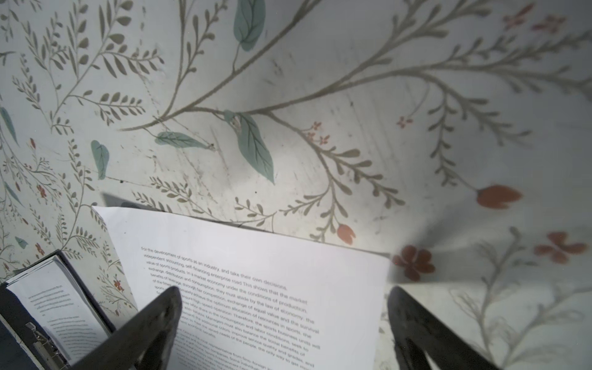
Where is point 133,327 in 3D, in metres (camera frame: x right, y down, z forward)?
(-0.050, 0.045, 0.067)

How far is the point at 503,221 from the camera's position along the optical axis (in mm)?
76

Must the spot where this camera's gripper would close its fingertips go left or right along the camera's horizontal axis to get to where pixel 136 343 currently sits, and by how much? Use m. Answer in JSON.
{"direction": "left", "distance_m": 0.046}

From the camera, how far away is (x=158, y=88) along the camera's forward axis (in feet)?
0.371

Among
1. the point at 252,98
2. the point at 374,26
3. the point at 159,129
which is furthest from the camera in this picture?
the point at 159,129

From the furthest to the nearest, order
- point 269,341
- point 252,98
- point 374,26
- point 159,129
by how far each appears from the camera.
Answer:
1. point 269,341
2. point 159,129
3. point 252,98
4. point 374,26

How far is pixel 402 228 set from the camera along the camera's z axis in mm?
90

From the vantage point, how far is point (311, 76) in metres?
0.084

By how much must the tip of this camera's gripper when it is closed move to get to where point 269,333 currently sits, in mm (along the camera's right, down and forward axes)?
(-11, 51, 52)

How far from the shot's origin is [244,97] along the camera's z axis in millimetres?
97

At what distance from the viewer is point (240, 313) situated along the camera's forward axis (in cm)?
15.1

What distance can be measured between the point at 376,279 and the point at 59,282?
0.367 metres

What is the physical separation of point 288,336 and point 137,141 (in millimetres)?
156

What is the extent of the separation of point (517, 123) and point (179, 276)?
20.6 centimetres

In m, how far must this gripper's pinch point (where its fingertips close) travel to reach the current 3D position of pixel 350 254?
0.038

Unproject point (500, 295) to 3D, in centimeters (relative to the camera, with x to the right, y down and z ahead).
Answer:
(8.8, 4.4, 8.5)

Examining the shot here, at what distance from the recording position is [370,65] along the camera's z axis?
0.076 metres

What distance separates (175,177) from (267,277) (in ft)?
0.271

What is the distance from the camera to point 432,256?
89 mm

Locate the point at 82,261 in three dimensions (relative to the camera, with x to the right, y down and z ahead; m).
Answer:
(-0.218, 0.082, 0.222)

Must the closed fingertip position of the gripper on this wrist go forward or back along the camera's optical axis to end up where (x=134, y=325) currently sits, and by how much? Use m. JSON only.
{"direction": "back", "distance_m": 0.026}

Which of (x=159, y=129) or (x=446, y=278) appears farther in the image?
(x=159, y=129)

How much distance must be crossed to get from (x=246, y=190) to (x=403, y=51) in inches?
3.50

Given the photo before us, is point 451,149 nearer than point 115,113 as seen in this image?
Yes

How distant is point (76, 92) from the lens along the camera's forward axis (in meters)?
0.138

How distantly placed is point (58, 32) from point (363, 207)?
7.98 inches

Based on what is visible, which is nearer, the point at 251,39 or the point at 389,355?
the point at 251,39
